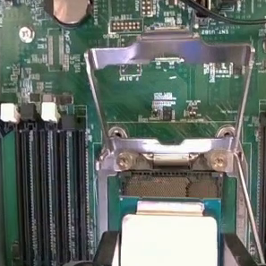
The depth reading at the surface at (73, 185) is 186 mm.
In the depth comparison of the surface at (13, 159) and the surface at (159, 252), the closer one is the surface at (159, 252).
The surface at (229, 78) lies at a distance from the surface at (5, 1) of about 123 mm.
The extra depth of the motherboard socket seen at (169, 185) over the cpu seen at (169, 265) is 38 mm.
